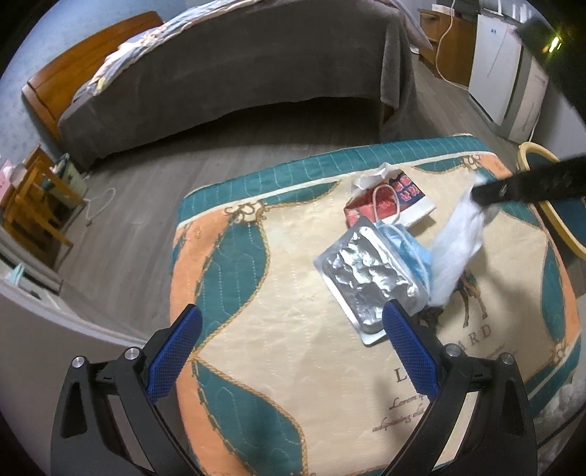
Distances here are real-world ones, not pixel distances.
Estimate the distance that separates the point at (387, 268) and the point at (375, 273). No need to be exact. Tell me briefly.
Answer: 1cm or so.
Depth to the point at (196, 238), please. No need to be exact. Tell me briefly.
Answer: 25cm from the camera.
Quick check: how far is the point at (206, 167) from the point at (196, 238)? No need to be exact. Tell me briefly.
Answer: Roughly 55cm in a straight line.
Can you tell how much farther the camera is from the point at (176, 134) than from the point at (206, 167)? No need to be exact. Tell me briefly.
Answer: Close to 18cm.
